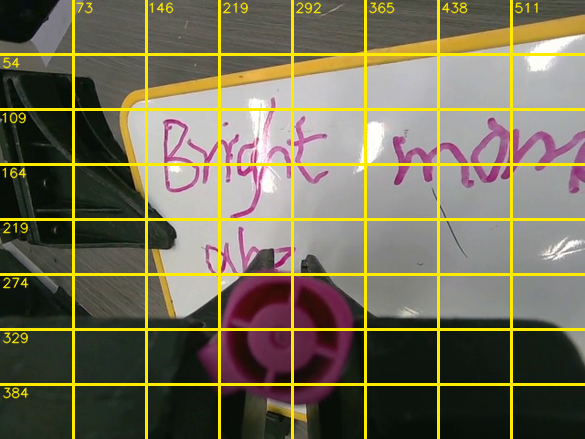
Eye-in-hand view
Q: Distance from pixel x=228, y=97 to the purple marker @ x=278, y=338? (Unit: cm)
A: About 14.9 cm.
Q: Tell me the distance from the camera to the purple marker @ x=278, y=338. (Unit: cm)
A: About 4.9 cm.
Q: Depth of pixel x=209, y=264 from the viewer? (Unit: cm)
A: About 21.7 cm.
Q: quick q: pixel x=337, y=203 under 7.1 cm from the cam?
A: No.
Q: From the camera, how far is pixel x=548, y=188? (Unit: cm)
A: About 13.1 cm.
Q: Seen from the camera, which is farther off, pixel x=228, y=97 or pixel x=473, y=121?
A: Pixel x=228, y=97.
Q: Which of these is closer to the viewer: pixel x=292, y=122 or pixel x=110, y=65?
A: Pixel x=292, y=122.
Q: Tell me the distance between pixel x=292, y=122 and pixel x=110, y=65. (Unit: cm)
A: About 40.7 cm.
